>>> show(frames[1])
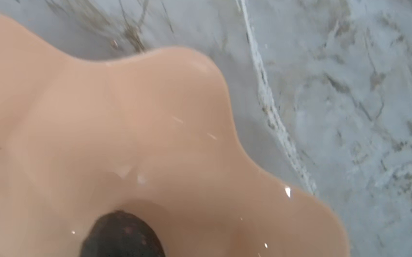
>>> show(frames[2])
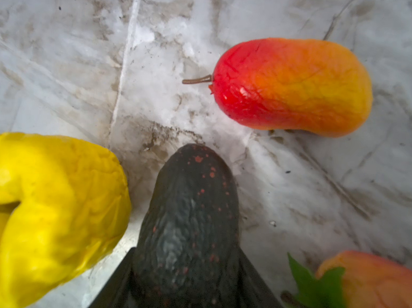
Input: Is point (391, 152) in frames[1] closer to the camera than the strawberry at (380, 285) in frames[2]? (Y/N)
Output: N
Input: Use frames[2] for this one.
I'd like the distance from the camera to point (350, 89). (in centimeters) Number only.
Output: 9.1
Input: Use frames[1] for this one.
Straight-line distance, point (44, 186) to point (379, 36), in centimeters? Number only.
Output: 29.8
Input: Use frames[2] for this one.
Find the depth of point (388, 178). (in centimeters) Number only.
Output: 12.1
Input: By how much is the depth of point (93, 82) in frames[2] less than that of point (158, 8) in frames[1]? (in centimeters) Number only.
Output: 10.1
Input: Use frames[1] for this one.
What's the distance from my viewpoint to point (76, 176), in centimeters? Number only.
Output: 15.7
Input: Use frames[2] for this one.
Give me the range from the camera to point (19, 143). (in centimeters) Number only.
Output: 5.7
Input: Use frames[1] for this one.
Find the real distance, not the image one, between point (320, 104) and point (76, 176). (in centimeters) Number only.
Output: 19.1
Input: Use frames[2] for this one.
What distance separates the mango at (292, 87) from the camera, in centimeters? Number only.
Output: 8.9
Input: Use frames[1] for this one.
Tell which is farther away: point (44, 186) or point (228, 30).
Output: point (228, 30)
